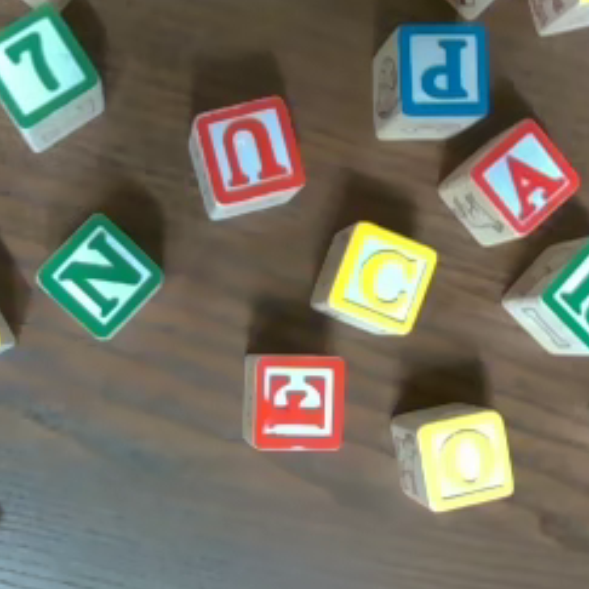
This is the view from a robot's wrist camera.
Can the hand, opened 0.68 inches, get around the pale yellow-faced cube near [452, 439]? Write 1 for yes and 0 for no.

0

